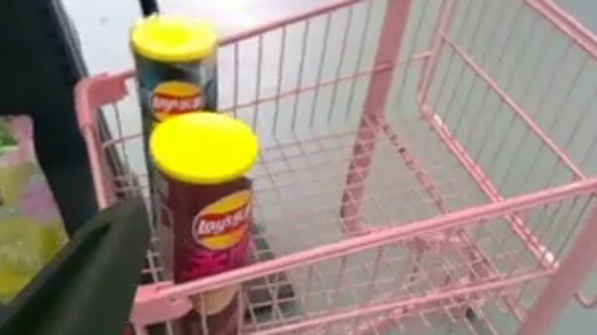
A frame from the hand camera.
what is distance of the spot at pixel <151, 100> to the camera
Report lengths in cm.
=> About 55.9 cm from the camera.
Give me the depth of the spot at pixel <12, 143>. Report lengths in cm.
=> That's 65.9 cm.
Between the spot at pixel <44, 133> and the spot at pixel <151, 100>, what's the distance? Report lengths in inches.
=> They're about 14.9 in apart.
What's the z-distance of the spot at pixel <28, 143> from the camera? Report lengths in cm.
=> That's 65.9 cm.
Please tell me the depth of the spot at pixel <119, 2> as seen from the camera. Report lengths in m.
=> 2.092 m or so.
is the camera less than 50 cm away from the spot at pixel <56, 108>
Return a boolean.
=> False
